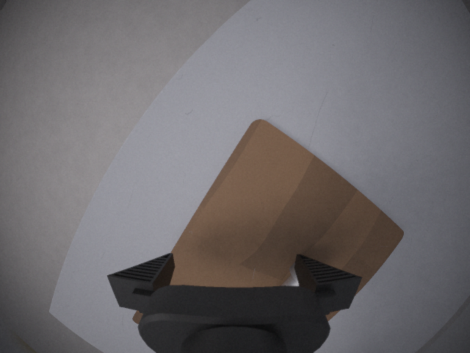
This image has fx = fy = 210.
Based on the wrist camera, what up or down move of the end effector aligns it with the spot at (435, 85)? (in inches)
up: 6.5 inches
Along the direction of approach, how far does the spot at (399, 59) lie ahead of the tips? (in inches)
around 1.3 inches
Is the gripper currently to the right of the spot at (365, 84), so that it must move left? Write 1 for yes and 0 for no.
0
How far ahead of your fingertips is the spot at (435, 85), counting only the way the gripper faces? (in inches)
around 1.4 inches
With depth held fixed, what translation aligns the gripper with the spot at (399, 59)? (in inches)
right: 6.5 inches; up: 7.0 inches
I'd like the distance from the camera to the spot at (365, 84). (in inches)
around 5.8 inches
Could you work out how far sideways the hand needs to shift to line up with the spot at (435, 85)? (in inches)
right: 8.9 inches
